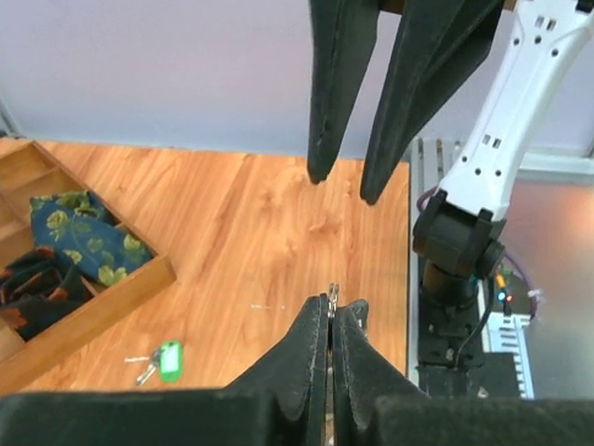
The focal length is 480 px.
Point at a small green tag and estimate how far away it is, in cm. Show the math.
Location: (170, 364)
Endpoints: (170, 341), (170, 381)
Span in pixels = 381 − 341 = 40 px
Actual span ≈ 4.4 cm
Depth = focal length × actual span ÷ span in pixels = 480 × 4.4 ÷ 40 = 52.8 cm
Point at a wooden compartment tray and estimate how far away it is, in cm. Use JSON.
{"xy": [7, 364], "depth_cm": 47.3}
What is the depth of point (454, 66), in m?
0.169
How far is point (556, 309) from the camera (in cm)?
56.5
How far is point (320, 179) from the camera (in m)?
0.160
